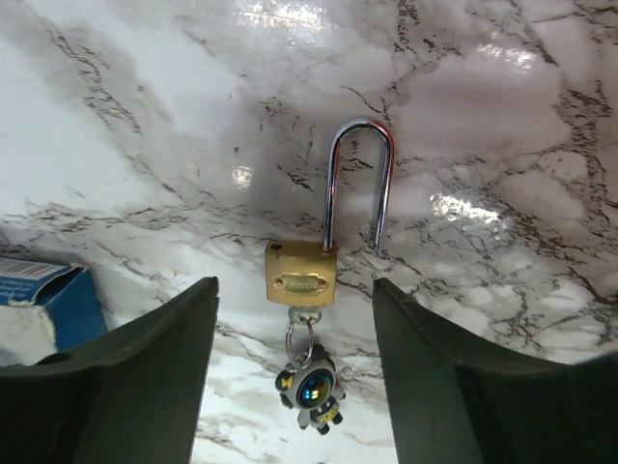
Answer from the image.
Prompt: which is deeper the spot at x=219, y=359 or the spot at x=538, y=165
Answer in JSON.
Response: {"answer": "spot at x=219, y=359"}

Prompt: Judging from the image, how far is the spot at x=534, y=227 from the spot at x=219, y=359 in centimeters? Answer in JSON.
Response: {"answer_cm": 16.7}

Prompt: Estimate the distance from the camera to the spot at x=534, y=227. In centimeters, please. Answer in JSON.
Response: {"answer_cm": 14.7}

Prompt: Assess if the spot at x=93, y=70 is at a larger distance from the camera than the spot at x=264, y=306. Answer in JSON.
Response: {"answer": false}

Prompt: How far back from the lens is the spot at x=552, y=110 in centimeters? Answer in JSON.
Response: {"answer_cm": 12.5}

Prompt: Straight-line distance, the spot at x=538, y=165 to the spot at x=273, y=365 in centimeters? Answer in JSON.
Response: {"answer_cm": 15.7}

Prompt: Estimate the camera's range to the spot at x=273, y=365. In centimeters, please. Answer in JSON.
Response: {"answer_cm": 20.6}

